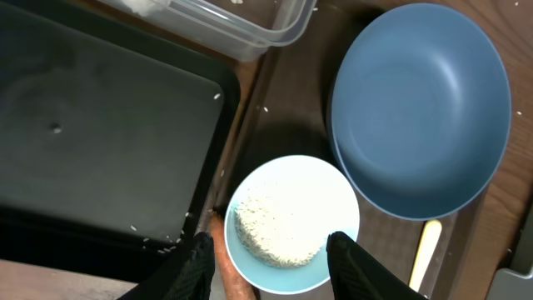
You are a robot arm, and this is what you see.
> How far back from the lens is the pale blue round dish at (419, 125) (cm)? Leave out the unit.
31
> How far back from the lens is the black tray at (115, 117) (cm)? Leave out the unit.
23
> For alignment with the pale blue round dish at (419, 125), what lateral step should the arm take (cm)? Leave out the unit. Use signs: + is right.
+17
> Lateral shift needed to align the end effector with the black tray at (115, 117) (cm)? Leave out the unit. Positive means right.
-13
